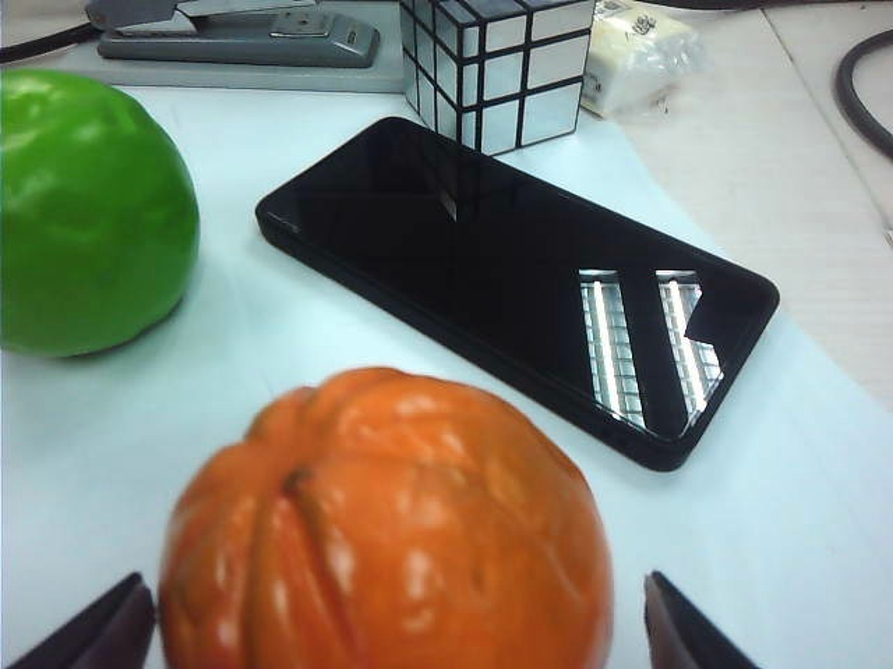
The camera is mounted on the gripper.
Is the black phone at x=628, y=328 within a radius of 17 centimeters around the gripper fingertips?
yes

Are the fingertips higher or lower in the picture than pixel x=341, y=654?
higher

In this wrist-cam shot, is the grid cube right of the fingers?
yes

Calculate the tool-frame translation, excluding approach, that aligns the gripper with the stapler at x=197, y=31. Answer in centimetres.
left by 11.9, up by 4.5

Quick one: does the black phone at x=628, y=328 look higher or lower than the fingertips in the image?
higher

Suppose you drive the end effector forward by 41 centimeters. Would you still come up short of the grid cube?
no

